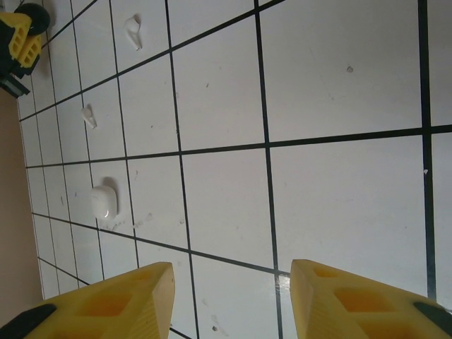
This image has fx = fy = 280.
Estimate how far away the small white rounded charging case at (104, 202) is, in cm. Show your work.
Physical size ≈ 4.8 cm
Endpoints: (101, 184), (107, 220)
Size in the image = sqrt((107 - 101)^2 + (220 - 184)^2) = 36 px
Depth = focal length * physical size / size in the image = 280 * 4.8 / 36 = 37.3 cm
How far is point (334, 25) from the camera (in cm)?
17.3
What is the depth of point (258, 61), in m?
0.21
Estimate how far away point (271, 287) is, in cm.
22.4
